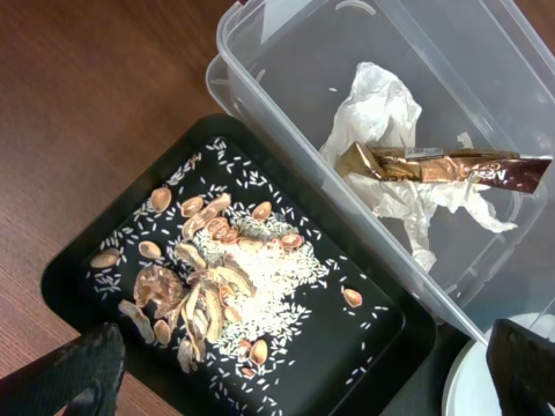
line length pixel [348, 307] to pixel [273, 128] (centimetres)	18.0
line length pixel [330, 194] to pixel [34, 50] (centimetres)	25.8
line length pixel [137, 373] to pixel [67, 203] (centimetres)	14.3
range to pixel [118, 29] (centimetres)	31.7
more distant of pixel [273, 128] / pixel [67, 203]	pixel [67, 203]
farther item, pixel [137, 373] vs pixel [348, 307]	pixel [348, 307]
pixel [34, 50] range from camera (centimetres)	30.8
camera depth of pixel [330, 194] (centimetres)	30.0
